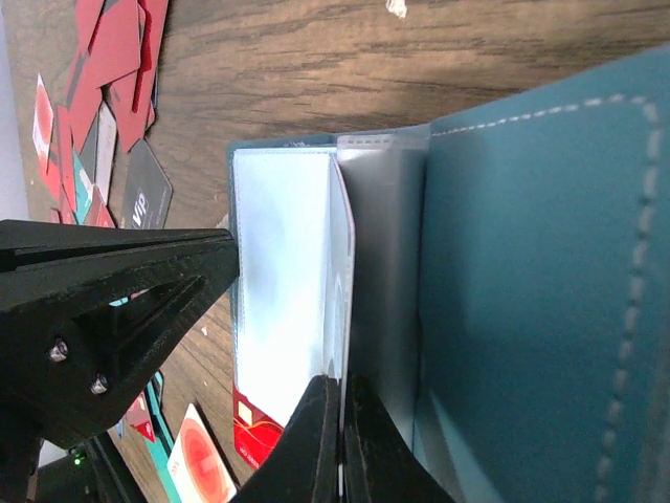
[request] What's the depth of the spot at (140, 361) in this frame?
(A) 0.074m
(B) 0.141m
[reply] B
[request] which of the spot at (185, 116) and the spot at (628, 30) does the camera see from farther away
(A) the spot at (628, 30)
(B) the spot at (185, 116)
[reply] B
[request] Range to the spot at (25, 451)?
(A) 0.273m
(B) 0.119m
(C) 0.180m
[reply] B
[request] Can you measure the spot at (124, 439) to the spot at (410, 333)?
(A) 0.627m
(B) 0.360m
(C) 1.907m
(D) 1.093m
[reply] B
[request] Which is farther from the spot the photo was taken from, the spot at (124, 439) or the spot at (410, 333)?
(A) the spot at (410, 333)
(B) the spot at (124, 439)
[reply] B
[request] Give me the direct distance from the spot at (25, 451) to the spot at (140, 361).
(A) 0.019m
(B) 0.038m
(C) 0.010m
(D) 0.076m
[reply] B
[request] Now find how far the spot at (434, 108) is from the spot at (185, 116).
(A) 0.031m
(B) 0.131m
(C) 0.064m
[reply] B
